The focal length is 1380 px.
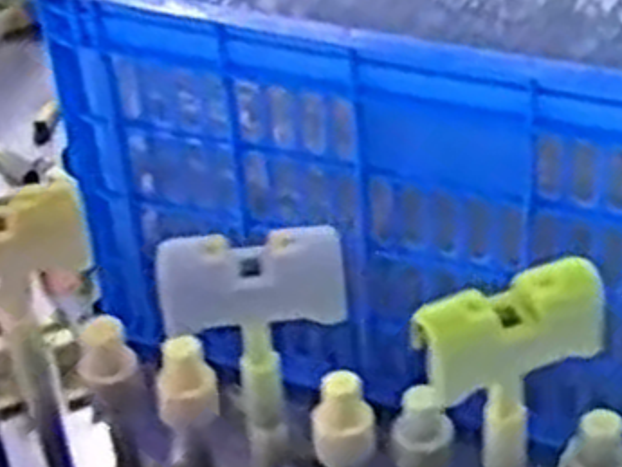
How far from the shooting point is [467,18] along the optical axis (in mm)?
726

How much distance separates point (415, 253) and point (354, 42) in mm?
148

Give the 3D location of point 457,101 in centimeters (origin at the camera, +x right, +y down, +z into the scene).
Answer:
(7.4, -6.7, 70.0)

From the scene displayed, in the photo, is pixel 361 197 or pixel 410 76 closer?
pixel 410 76

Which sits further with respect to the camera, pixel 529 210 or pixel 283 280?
pixel 529 210

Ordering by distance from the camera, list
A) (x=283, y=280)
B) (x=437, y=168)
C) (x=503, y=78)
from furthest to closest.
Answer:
(x=437, y=168)
(x=503, y=78)
(x=283, y=280)

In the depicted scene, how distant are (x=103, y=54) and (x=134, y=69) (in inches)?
0.73

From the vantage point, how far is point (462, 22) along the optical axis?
0.727 m

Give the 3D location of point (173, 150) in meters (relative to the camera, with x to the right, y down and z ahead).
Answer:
(-0.079, -0.048, 0.804)

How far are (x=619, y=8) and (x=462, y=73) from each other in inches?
3.50

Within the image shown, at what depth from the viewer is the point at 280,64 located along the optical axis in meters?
0.726

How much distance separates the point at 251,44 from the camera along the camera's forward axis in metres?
0.724

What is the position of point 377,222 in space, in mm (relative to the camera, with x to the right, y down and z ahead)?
(38, -6, 787)

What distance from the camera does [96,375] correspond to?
2.089 feet

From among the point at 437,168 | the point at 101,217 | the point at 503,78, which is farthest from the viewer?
the point at 101,217

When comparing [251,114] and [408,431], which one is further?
[251,114]

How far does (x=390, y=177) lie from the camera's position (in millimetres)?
764

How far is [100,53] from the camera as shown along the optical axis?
0.772 m

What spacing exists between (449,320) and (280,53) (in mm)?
237

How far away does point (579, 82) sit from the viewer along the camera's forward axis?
2.174 feet

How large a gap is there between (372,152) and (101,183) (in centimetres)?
17.2

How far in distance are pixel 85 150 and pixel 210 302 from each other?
0.865 feet

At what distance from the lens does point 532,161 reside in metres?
0.706
